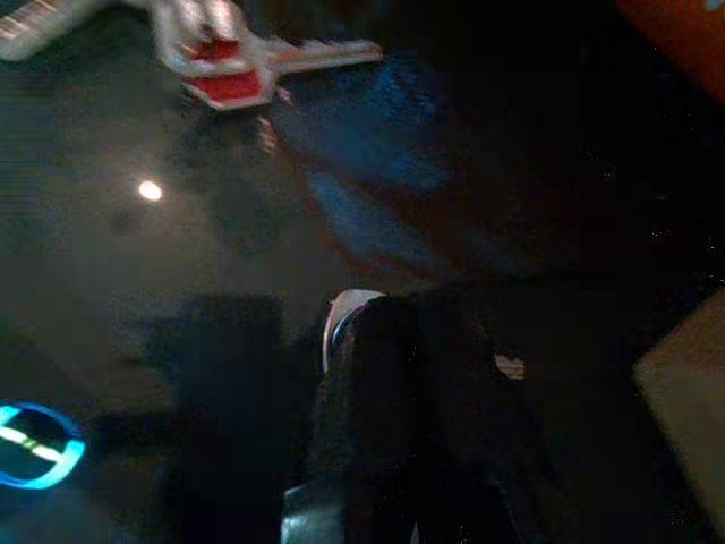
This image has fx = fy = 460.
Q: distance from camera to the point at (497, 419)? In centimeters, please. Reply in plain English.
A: Approximately 6.0 centimeters.
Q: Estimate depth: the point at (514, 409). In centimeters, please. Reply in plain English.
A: 6.3 centimeters from the camera.
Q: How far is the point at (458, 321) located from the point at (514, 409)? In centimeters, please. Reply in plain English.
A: I get 1.8 centimeters.
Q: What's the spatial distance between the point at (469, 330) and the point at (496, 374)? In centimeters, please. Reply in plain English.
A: approx 1.0 centimeters
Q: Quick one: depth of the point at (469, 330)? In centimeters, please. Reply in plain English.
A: Roughly 7.5 centimeters from the viewpoint.
